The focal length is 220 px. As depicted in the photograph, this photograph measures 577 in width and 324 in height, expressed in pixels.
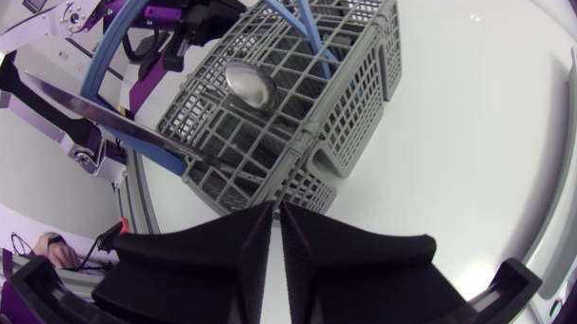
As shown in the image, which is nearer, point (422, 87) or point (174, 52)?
point (174, 52)

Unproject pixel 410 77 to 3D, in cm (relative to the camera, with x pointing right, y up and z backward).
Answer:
(14.8, 9.8, -21.5)

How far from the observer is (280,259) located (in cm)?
21.2

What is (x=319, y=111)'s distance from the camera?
111mm

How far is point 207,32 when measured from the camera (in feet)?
0.667

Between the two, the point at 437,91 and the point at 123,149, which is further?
the point at 123,149

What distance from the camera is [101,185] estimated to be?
4.028 feet

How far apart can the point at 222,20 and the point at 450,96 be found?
0.268 meters

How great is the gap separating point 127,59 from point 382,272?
292.7 cm

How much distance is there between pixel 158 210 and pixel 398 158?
371 mm

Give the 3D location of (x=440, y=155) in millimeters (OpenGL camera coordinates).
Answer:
(151, 4, -176)

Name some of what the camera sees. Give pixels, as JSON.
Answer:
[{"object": "steel knife", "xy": [96, 117]}, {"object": "steel spoon", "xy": [249, 84]}]

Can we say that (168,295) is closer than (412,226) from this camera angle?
Yes

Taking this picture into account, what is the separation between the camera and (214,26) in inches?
7.79

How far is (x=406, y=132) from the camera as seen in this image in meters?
0.200

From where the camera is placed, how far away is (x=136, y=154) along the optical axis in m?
0.400

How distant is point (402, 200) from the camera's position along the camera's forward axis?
0.596ft

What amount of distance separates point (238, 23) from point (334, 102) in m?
0.148
